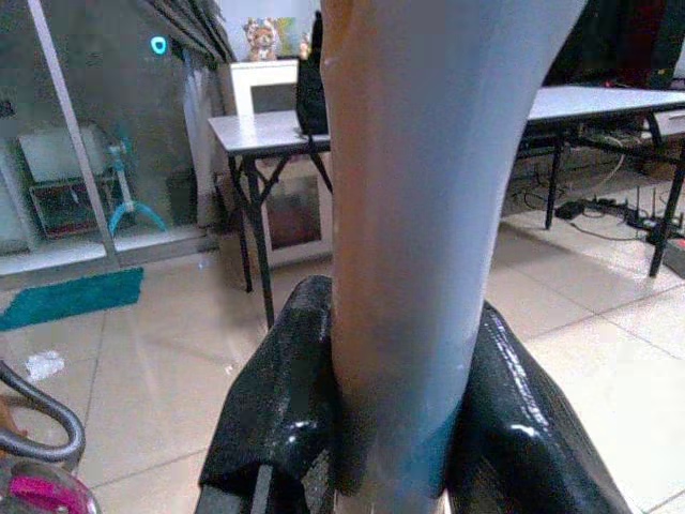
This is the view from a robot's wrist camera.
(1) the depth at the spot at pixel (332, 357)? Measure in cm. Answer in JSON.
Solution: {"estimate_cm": 6.3}
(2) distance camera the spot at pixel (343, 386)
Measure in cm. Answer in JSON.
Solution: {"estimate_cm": 6.2}
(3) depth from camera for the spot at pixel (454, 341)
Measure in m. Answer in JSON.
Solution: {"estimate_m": 0.055}
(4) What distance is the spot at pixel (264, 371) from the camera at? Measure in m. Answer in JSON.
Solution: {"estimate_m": 0.062}
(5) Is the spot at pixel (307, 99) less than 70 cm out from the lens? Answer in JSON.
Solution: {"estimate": false}
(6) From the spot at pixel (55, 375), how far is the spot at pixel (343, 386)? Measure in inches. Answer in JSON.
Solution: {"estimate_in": 58.7}
